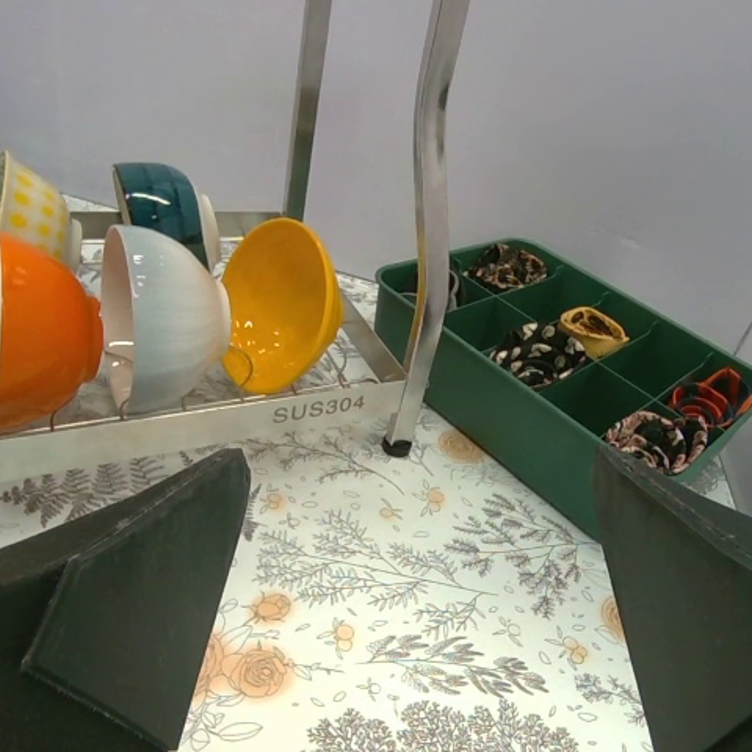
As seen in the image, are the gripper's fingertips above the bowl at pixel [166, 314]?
no
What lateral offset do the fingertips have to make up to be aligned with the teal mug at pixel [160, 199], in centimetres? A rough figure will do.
19 centimetres to the left
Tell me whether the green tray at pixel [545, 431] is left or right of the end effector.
right
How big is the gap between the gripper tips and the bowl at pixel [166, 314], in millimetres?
roughly 258 millimetres
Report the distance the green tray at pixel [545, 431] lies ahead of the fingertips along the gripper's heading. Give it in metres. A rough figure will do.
roughly 0.18 metres
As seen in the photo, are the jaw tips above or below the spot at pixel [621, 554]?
above
